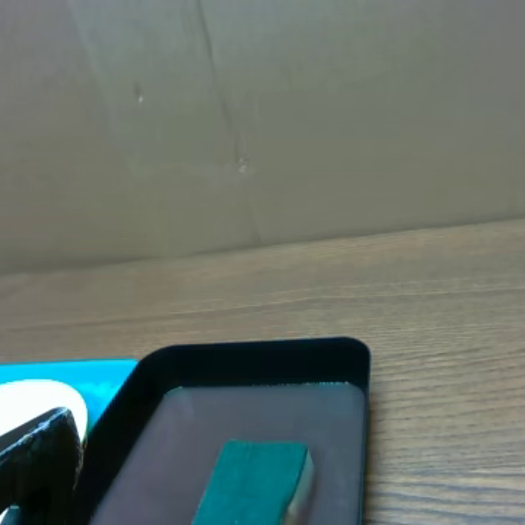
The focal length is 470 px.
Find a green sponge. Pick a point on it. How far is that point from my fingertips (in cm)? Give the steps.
Where the fingertips would meet: at (302, 434), depth: about 9.5 cm
Green sponge: at (257, 490), depth: about 26.5 cm
Forward = object depth - fingertip depth = 26.5 - 9.5 = 17.0 cm
Right of the fingertips: about -2.6 cm
Down from the fingertips: about 9.5 cm
Straight-line distance = sqrt(forward^2 + right^2 + down^2) = sqrt(17.0^2 + (-2.6)^2 + 9.5^2) = 19.6 cm
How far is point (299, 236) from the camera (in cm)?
64.5
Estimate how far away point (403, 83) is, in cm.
53.2
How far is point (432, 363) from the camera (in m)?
0.379
